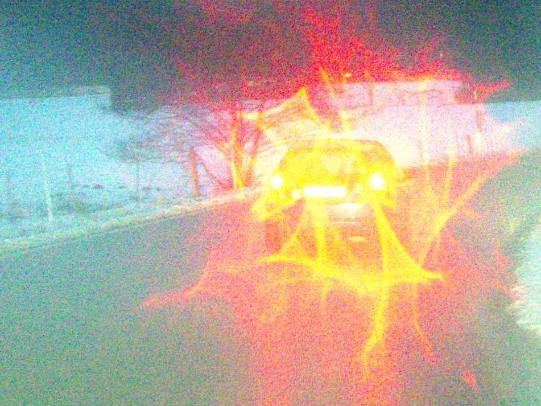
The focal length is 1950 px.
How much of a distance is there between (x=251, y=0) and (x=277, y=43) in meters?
3.28

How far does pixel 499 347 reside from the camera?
14775 mm

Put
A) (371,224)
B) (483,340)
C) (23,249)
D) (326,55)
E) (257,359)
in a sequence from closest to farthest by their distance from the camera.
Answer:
1. (257,359)
2. (483,340)
3. (371,224)
4. (23,249)
5. (326,55)

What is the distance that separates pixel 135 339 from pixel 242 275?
27.5ft

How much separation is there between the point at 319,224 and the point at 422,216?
4.19 ft

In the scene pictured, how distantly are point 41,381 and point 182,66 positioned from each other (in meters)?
57.8

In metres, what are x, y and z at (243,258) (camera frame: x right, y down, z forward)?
(-0.34, 0.69, 24.33)

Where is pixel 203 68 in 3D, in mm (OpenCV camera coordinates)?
(-2246, -4523, 65826)

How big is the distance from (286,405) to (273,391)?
0.59m

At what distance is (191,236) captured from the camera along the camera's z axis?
24.1m

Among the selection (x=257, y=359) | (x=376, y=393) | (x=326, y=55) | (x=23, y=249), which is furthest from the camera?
(x=326, y=55)

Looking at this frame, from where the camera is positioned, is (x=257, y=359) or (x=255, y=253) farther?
(x=255, y=253)

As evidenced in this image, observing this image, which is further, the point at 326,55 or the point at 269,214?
the point at 326,55

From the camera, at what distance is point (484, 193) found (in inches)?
705

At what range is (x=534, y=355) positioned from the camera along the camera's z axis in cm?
1546

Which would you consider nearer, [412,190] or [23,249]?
[412,190]

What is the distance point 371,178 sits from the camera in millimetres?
24145

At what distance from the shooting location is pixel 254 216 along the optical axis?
955 inches

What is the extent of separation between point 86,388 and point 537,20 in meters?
7.26

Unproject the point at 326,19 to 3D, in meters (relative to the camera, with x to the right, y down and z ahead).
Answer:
(1.96, -6.36, 68.00)

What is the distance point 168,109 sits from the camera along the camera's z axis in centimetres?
6771

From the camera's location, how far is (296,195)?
24.3 metres

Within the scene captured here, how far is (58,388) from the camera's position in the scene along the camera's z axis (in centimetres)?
1208
